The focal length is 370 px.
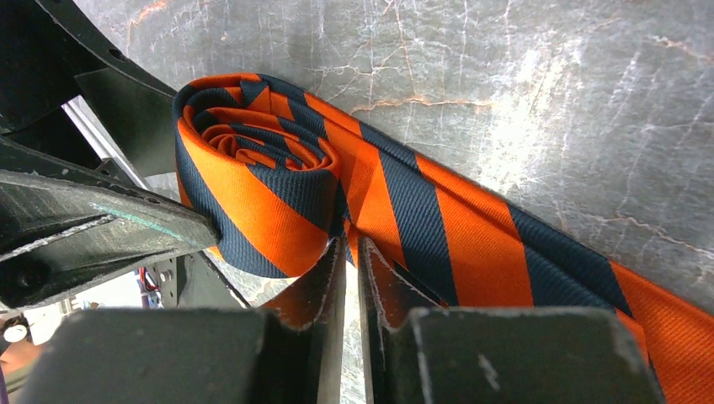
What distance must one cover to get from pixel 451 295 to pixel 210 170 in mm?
91

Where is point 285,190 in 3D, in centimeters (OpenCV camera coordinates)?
(-2.3, -0.4, 12.2)

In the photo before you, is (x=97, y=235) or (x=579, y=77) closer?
(x=579, y=77)

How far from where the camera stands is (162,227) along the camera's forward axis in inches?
5.19

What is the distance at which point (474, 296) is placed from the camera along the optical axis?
0.369 ft

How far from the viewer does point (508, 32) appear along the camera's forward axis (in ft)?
0.329

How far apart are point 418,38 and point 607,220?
7.8 centimetres

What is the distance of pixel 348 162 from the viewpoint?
0.141 meters

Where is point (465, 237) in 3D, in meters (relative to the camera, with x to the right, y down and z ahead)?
(0.034, 0.011, 0.113)

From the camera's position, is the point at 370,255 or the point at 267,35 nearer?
the point at 370,255

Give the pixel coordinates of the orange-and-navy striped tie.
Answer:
(471,244)

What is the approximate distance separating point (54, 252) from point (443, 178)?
0.480 feet

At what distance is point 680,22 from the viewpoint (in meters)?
0.077

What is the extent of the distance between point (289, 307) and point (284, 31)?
0.134 metres

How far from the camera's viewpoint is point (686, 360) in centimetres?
8.2

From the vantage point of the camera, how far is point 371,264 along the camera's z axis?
0.110 metres

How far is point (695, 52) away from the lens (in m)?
0.076
